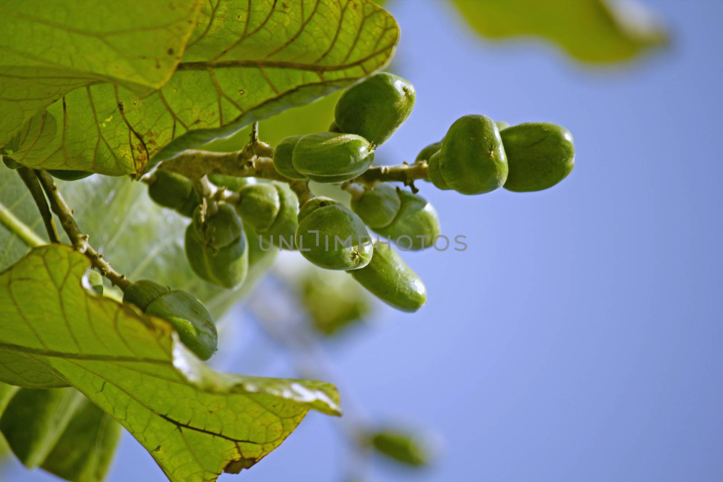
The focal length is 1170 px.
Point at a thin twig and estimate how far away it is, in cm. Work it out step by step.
Location: (223, 165)
Edge pixels: (162, 163), (288, 179)
Size in pixels = √((288 − 162)² + (179 − 163)²) = 127 px
Real size ≈ 3.5 cm
Distance from the camera = focal length × real size ÷ size in pixels = 1170 × 3.5 ÷ 127 = 32.2 cm
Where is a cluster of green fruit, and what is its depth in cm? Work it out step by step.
Location: (371, 207)
Edge pixels: (186, 236), (570, 142)
Size in pixels = √((570 − 186)² + (236 − 142)²) = 395 px
Real size ≈ 10.5 cm
Distance from the camera = focal length × real size ÷ size in pixels = 1170 × 10.5 ÷ 395 = 31.1 cm
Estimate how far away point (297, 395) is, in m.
0.26
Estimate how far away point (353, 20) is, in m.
0.28
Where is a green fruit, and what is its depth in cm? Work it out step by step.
Location: (177, 314)
Edge pixels: (133, 283), (217, 344)
Size in pixels = √((217 − 133)² + (344 − 283)²) = 104 px
Real size ≈ 2.6 cm
Distance from the camera = focal length × real size ÷ size in pixels = 1170 × 2.6 ÷ 104 = 29.2 cm
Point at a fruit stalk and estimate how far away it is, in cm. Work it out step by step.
Location: (77, 233)
Edge pixels: (37, 171), (122, 290)
Size in pixels = √((122 − 37)² + (290 − 171)²) = 146 px
Real size ≈ 3.9 cm
Distance from the camera = focal length × real size ÷ size in pixels = 1170 × 3.9 ÷ 146 = 31.3 cm
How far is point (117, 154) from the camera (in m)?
0.30
